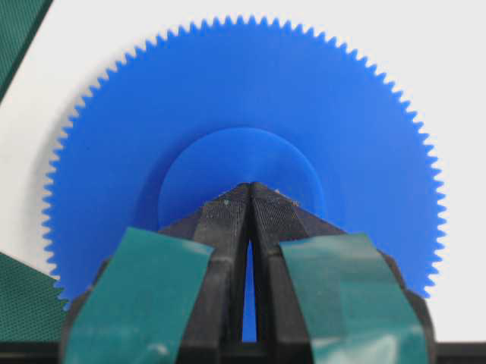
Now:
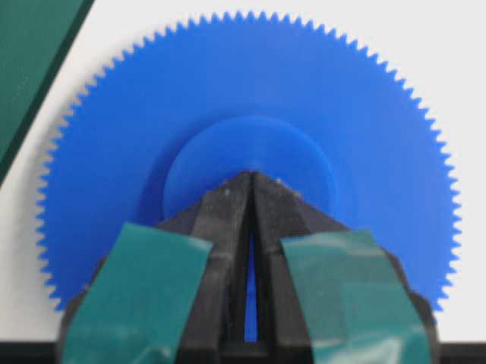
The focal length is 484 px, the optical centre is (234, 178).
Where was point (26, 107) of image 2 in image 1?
out of view
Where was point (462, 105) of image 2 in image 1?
out of view
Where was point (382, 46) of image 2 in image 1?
out of view
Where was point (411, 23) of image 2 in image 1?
out of view
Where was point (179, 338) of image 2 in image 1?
on the gripper
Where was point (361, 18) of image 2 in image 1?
out of view
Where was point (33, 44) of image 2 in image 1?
out of view
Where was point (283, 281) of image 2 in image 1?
on the gripper
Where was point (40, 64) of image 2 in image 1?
out of view
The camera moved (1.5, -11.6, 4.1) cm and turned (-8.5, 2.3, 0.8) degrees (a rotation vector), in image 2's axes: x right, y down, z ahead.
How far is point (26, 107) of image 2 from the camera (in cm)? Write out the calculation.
In image 1: out of view, so can't triangulate
Depth by eye ≈ 13.6 cm
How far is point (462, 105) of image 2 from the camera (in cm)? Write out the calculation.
In image 1: out of view, so can't triangulate
Depth by eye ≈ 13.5 cm
